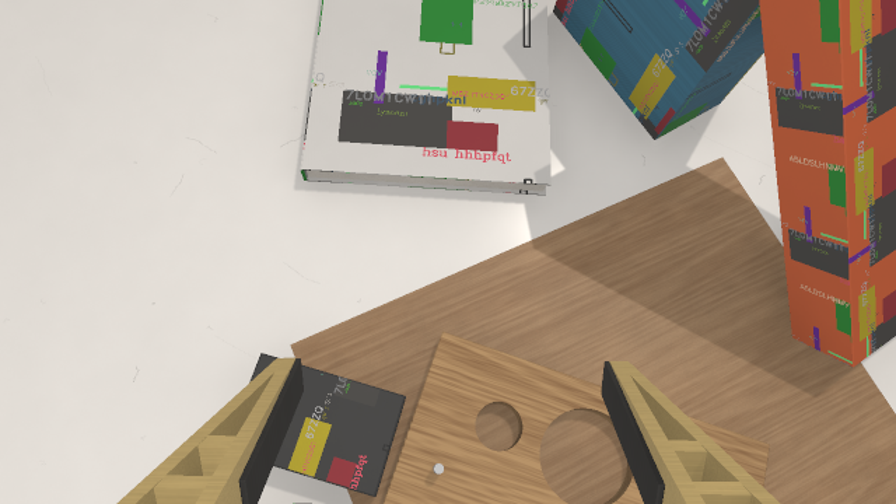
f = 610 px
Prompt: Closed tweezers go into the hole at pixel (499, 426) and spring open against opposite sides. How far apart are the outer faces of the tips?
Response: 1 in

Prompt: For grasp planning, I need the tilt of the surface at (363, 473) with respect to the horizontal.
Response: 0 degrees

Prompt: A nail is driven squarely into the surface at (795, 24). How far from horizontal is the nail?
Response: 0 degrees

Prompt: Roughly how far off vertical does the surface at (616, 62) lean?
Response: 0 degrees

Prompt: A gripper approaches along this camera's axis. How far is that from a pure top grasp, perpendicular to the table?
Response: 20 degrees

